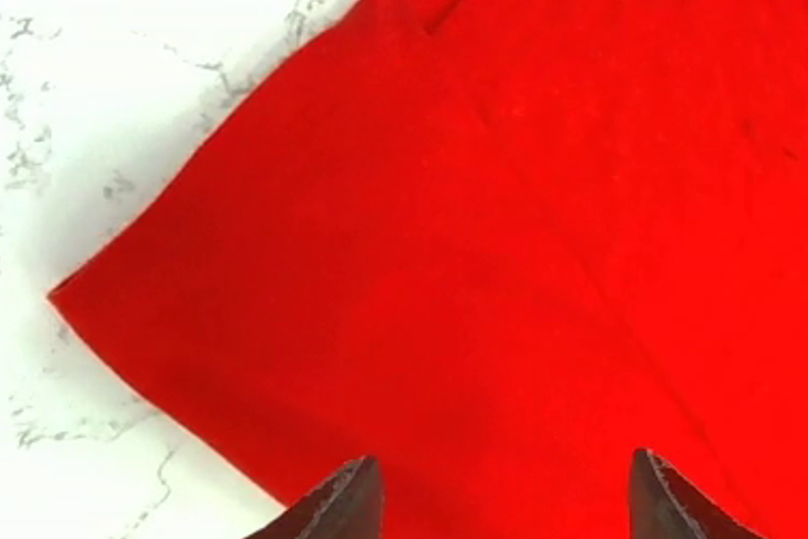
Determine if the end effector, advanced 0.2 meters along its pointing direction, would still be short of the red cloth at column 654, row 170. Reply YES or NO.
NO
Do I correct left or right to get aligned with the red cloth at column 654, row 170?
right
